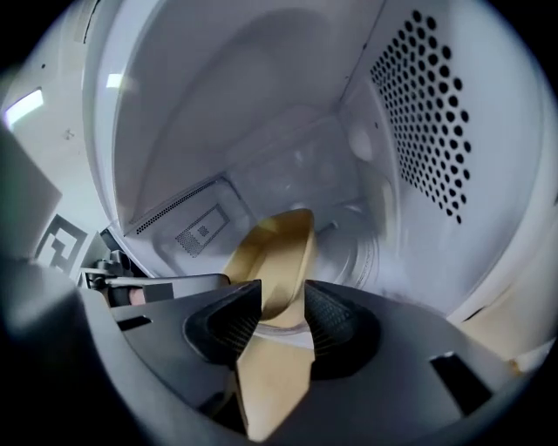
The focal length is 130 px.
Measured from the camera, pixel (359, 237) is 0.175 m away.
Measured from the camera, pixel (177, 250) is 0.197 m away.
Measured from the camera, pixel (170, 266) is 0.168 m away.
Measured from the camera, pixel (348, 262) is 0.150 m away.
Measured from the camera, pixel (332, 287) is 0.082 m away.
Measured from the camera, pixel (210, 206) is 0.289 m away.
